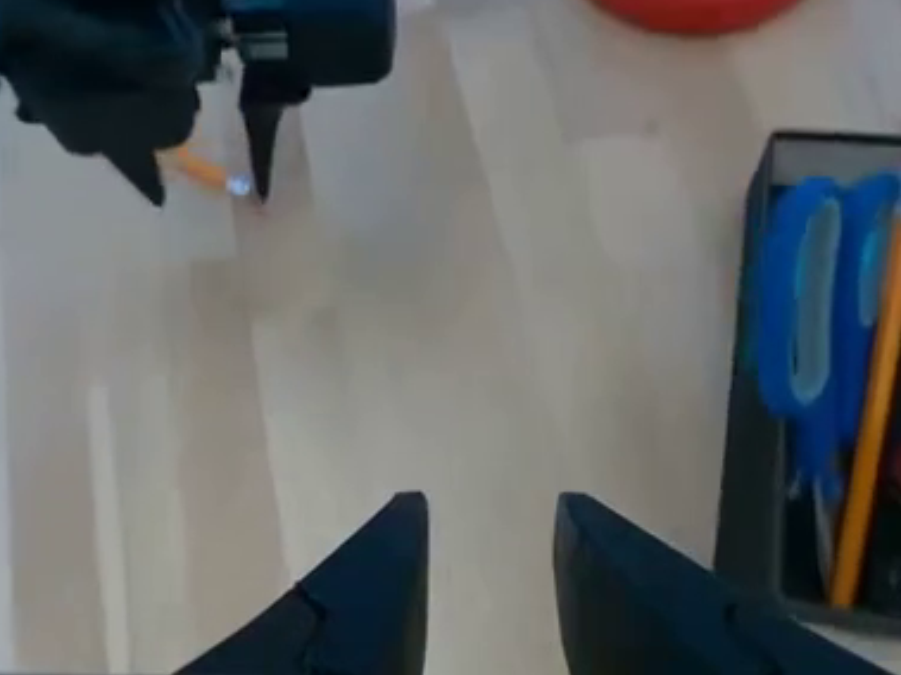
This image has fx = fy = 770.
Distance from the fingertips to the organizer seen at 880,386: 9 inches.
